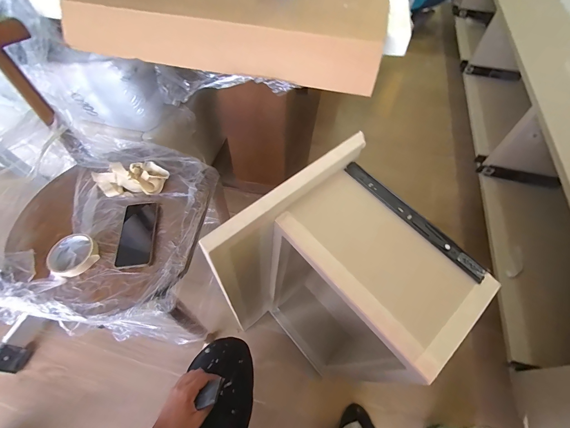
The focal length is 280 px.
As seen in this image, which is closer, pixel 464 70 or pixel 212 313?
pixel 212 313

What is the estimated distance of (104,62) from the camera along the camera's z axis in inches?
27.07

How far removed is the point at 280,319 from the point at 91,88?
876mm

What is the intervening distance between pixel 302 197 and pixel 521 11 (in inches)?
57.47

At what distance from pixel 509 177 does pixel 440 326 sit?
2.979 ft

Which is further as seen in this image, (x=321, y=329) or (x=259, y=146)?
(x=259, y=146)

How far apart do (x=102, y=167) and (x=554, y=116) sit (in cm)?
138.6

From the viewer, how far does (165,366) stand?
894mm

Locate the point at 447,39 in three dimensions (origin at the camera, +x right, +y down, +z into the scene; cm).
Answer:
(122.6, -131.5, 208.5)

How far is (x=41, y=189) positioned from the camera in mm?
692

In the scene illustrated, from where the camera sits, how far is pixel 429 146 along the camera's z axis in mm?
1393

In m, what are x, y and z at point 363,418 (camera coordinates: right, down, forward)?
(0.222, 0.579, 0.781)

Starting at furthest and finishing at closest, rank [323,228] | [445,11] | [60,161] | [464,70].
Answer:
1. [445,11]
2. [464,70]
3. [60,161]
4. [323,228]

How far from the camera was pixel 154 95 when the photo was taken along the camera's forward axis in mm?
809

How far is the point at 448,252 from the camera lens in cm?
38.3

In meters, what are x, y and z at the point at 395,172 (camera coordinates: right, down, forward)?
(0.507, -0.191, 1.271)

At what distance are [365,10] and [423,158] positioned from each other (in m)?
0.938

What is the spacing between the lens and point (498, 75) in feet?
4.287

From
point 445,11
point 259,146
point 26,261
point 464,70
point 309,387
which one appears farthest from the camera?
point 445,11

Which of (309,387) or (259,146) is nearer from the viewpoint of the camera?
(309,387)

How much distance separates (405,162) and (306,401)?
1.075 meters

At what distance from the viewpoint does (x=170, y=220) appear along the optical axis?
0.647 meters

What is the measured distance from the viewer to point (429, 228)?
0.398 metres
